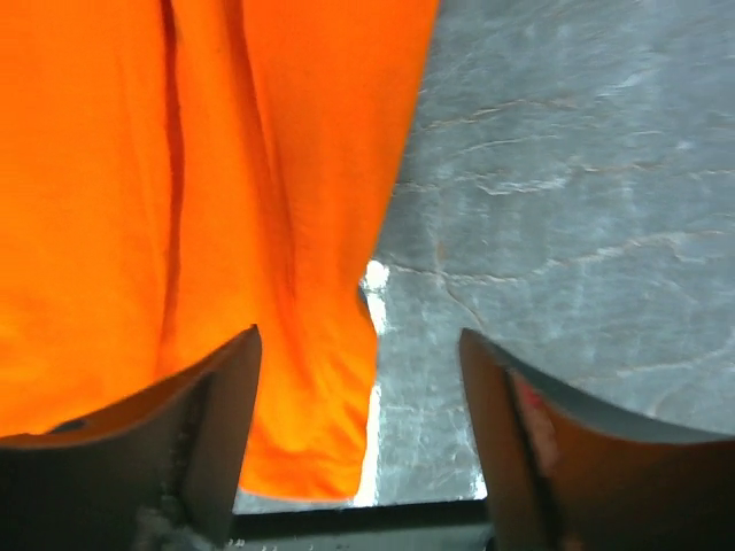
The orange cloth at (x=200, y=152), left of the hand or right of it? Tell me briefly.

With the gripper as reference, the orange cloth at (x=200, y=152) sits to the left.

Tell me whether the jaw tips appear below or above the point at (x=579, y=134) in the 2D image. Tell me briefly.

The jaw tips appear below the point at (x=579, y=134) in the 2D image.

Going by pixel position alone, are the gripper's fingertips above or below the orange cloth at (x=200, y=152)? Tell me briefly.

In the 2D image, the gripper's fingertips are below the orange cloth at (x=200, y=152).

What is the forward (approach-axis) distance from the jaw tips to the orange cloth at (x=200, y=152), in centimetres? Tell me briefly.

The gripper's remaining advance to be level with the orange cloth at (x=200, y=152) is 5 centimetres.

